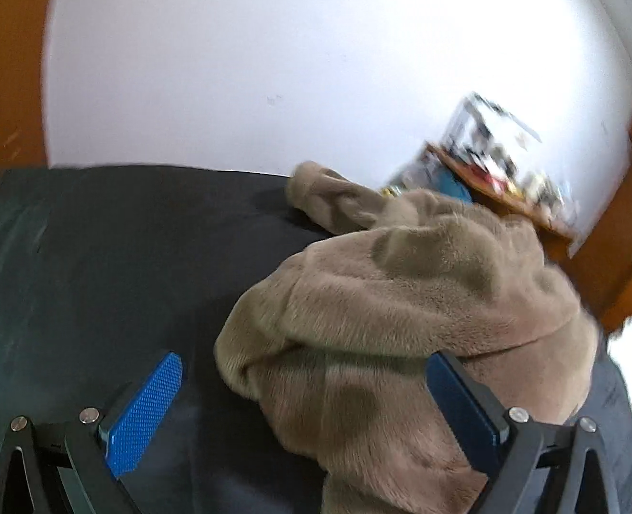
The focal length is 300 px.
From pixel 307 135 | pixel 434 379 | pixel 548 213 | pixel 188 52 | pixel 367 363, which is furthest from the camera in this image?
pixel 548 213

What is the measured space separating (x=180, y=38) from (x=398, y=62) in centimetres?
94.8

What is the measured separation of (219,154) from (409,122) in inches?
37.14

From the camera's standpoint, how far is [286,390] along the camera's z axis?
0.572ft

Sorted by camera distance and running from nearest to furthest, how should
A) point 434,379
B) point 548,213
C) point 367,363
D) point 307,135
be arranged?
1. point 434,379
2. point 367,363
3. point 307,135
4. point 548,213

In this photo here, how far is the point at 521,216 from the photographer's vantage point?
141.2 cm

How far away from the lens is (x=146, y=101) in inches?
39.30

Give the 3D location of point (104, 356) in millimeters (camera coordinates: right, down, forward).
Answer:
(-192, 90, 211)

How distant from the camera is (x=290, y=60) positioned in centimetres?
104.0

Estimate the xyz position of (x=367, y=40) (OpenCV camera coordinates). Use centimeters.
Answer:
(22.9, -93.5, 102.6)

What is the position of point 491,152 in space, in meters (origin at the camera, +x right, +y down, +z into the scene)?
(1.012, -0.605, 1.422)

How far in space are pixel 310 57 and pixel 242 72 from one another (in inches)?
11.30

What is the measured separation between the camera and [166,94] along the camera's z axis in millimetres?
1006

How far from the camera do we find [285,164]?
1381 millimetres

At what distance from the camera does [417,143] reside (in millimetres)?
1442

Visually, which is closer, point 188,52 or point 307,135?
point 188,52

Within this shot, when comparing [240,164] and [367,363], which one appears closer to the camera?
[367,363]

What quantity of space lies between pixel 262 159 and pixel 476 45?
129.6 cm

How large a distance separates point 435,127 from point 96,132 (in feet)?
5.543

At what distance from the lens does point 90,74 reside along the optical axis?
0.811 metres

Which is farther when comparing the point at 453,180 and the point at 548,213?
the point at 548,213

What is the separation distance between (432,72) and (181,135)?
122.3cm

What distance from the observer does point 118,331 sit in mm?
238
